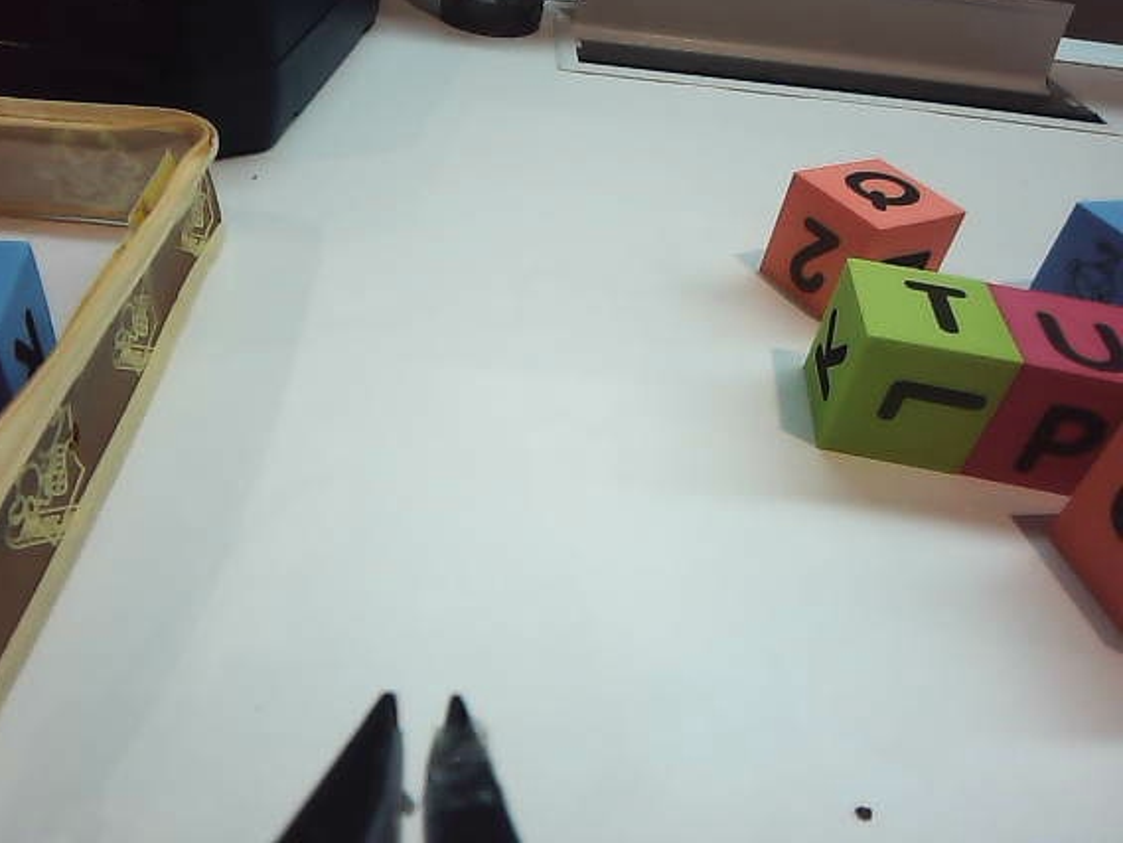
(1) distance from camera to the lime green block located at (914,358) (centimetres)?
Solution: about 29.1 cm
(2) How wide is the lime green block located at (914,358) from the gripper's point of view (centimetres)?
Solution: about 6.8 cm
